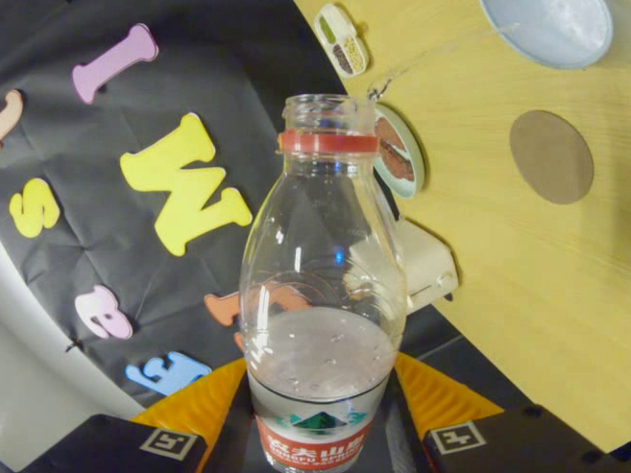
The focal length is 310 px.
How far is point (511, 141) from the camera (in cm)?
28.2
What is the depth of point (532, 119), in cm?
23.1
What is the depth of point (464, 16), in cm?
21.4
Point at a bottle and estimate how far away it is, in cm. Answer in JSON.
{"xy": [324, 278], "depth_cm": 8.7}
